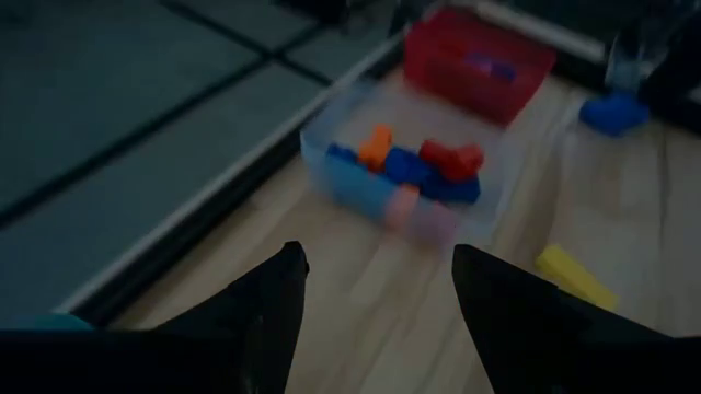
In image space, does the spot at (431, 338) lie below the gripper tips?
yes
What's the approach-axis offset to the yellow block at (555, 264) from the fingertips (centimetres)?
~19.9 cm
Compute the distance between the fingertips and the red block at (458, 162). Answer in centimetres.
~26.1 cm
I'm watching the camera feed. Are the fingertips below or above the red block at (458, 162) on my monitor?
below
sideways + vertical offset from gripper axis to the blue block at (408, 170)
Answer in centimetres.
4.1 cm right, 3.3 cm down
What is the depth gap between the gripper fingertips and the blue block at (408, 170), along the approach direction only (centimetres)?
~23.2 cm
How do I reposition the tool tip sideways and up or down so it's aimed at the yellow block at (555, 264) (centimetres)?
18.2 cm right, 11.7 cm down
